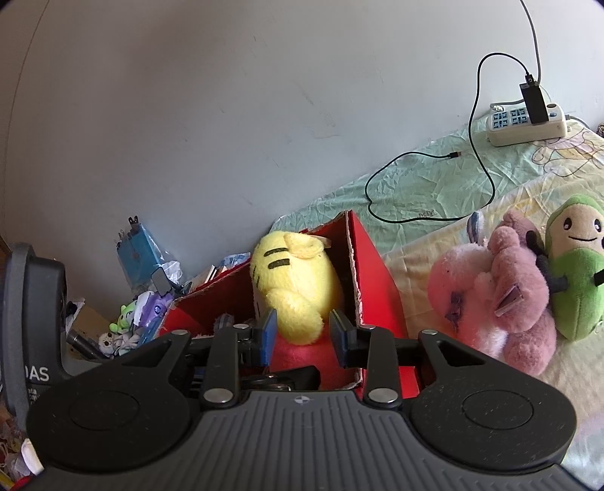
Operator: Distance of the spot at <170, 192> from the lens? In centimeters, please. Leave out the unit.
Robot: 78.6
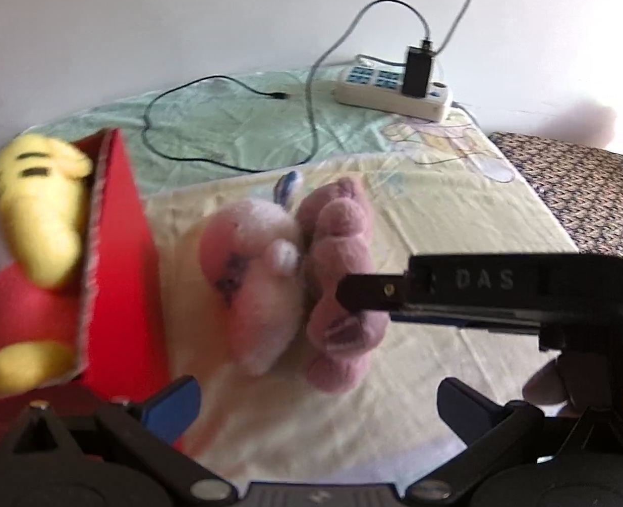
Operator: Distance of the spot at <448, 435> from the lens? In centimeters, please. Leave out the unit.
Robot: 21.6
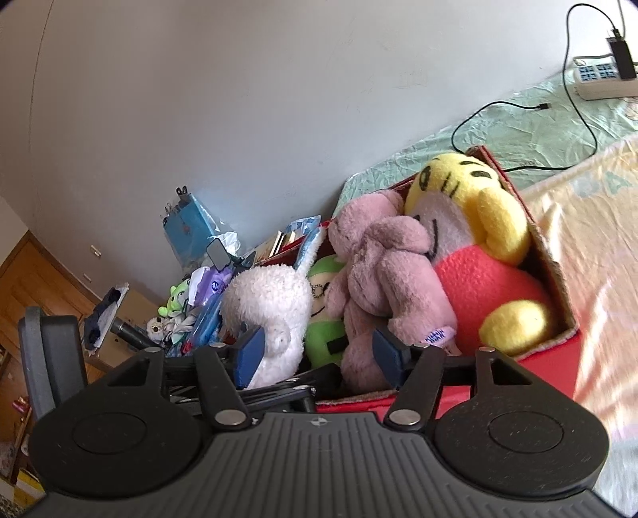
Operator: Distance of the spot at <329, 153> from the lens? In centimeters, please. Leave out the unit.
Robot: 68.9
